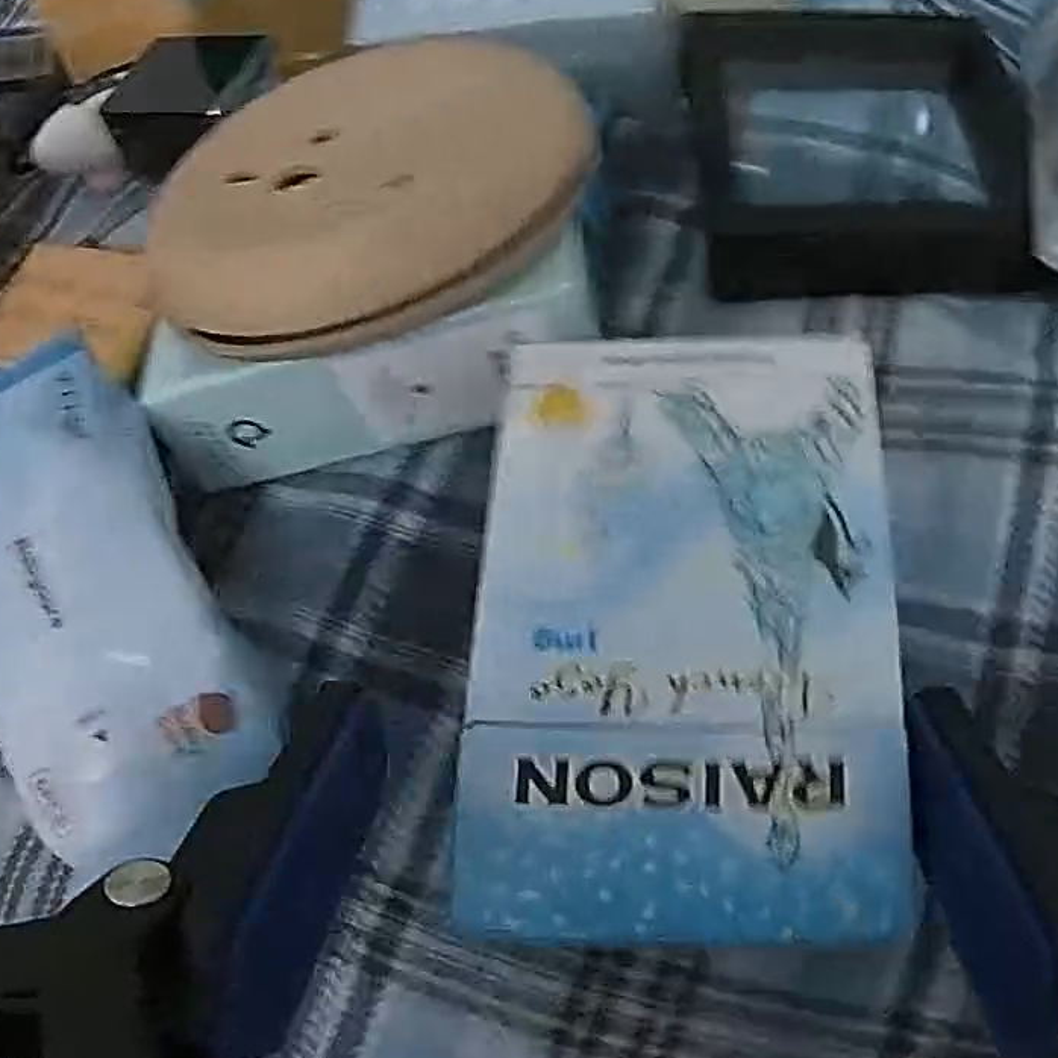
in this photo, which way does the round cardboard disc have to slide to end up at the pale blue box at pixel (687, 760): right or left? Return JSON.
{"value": "right"}
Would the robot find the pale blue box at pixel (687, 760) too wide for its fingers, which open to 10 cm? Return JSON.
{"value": false}
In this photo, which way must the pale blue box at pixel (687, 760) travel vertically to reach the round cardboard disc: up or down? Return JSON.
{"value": "up"}
